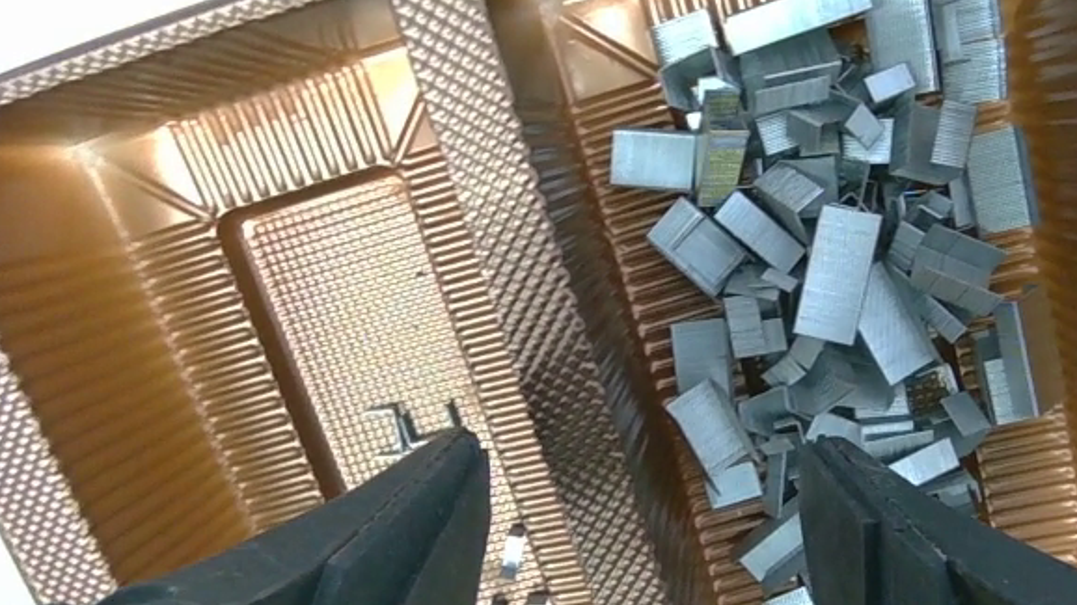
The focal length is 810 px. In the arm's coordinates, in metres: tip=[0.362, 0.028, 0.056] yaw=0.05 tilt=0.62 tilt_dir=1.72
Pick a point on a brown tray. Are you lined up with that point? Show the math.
Brown tray: pixel (261, 226)
Spot straight below the gripper: (649, 418)
Gap right in the image: about -0.095 m
Gap up in the image: about 0.035 m
Image right, in the arm's axes = (cos(yaw), sin(yaw)) = (cos(0.05), sin(0.05)) = (0.999, 0.050)
Image up, in the arm's axes = (-sin(yaw), cos(yaw)) = (-0.050, 0.999)
Move = gap right * image right + gap up * image up = -0.095 * (0.999, 0.050) + 0.035 * (-0.050, 0.999) = (-0.097, 0.030) m
Goal = tip + move = (0.362, 0.028) + (-0.097, 0.030) = (0.265, 0.058) m
Distance to move = sqrt((-0.097)^2 + 0.030^2) = 0.102 m
Lined up (within 0.02 m)? 0.102 >= 0.02, so no
